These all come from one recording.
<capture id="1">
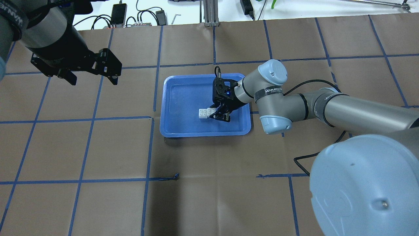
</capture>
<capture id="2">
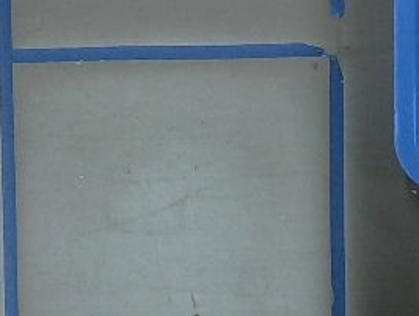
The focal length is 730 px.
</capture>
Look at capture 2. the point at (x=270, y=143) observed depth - 0.52 m
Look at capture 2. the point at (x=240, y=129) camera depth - 0.52 m
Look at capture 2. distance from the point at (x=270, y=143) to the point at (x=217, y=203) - 0.06 m
